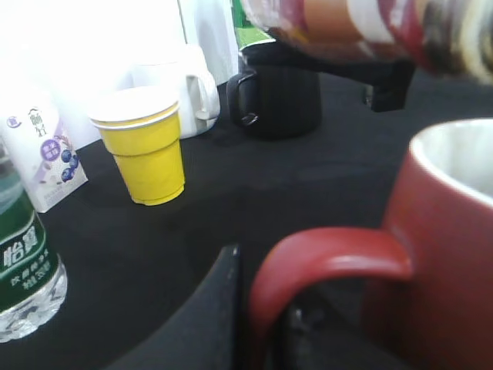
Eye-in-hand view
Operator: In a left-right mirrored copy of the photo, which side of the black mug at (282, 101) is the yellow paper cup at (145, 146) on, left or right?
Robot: right
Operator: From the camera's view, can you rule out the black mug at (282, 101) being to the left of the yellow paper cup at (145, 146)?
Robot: yes
